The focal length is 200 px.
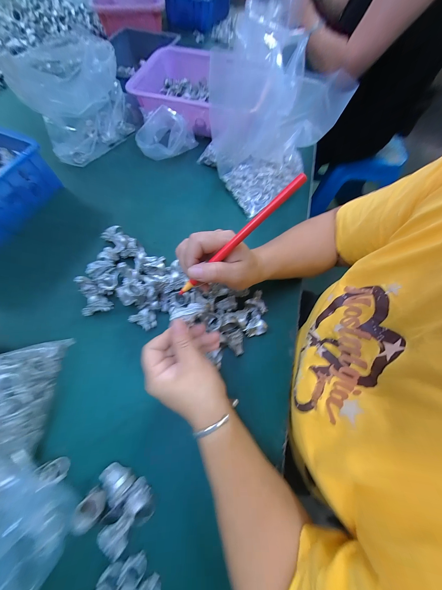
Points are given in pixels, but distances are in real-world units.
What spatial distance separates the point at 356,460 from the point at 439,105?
5.523 feet

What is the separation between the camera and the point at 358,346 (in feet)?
0.648

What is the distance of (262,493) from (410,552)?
122 millimetres

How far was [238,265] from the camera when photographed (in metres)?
0.218

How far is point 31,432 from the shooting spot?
0.239m

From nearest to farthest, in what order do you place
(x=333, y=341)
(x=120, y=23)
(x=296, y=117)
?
(x=333, y=341)
(x=296, y=117)
(x=120, y=23)

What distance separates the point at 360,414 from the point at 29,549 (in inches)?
13.62

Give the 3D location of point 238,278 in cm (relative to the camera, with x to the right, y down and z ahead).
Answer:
(1.9, -1.8, 21.7)

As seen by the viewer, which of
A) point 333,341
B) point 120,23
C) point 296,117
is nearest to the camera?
point 333,341

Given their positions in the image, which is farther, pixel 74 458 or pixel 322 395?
pixel 74 458

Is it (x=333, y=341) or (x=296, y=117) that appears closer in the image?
(x=333, y=341)

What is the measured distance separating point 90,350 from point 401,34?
3.090 ft

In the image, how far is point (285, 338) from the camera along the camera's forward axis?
1.009 ft

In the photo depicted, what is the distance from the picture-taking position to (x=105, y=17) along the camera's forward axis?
602mm

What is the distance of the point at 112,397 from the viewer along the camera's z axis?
0.292 metres

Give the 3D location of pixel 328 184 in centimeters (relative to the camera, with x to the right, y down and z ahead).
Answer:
(46.7, -47.9, 86.0)

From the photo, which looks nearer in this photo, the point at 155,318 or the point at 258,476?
the point at 258,476

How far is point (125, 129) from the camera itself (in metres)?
0.491

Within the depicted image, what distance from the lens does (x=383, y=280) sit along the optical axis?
7.74 inches

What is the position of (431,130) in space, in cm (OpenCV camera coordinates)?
(116.1, -90.7, 109.4)

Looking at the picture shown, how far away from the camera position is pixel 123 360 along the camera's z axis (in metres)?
0.306

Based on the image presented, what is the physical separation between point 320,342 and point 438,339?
11.0cm

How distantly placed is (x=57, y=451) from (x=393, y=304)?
0.422 meters
